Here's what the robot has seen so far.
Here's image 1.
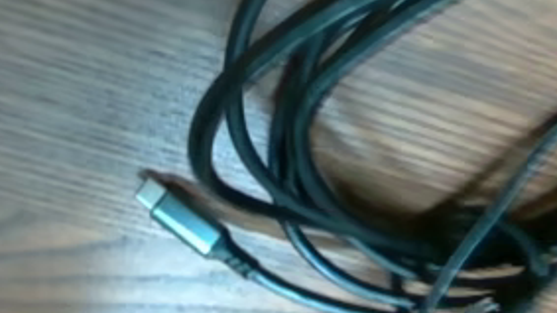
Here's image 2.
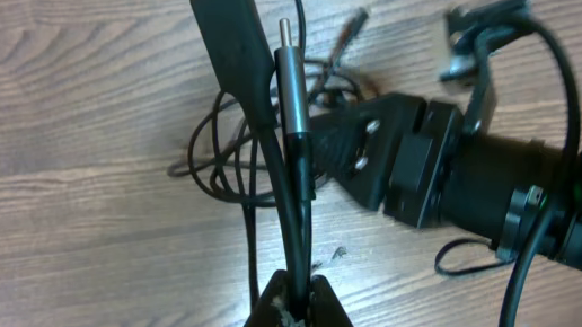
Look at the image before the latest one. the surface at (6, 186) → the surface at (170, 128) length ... 0.06 m
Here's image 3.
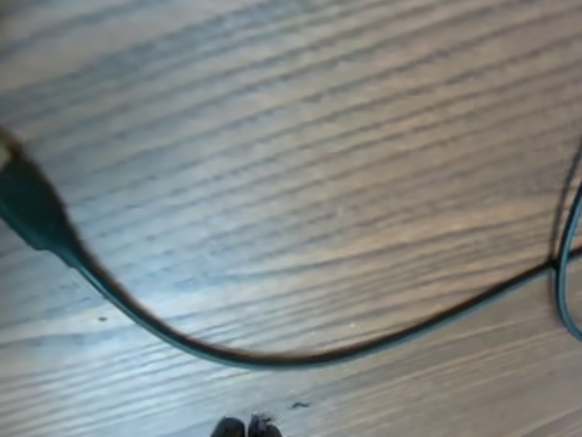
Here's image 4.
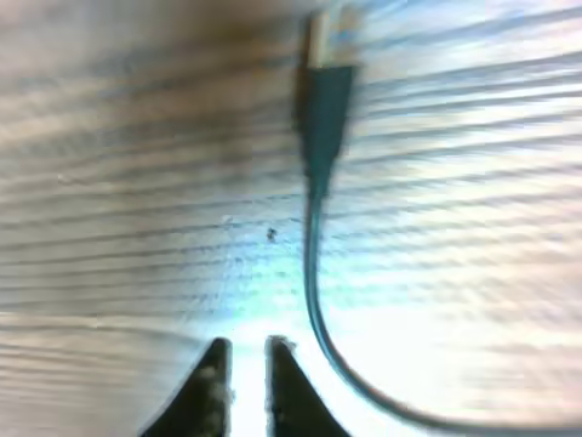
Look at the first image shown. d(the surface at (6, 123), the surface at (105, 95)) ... 0.03 m
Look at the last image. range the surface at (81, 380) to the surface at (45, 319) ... 0.03 m
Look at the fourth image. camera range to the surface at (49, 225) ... 0.12 m
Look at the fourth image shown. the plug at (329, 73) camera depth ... 0.11 m
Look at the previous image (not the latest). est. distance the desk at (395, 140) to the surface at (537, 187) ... 0.07 m
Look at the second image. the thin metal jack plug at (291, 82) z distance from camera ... 0.10 m
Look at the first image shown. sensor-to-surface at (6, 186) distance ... 0.19 m
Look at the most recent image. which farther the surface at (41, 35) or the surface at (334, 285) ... the surface at (334, 285)
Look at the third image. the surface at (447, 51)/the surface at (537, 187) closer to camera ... the surface at (447, 51)
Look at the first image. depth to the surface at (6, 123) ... 0.18 m
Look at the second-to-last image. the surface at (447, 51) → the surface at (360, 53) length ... 0.03 m
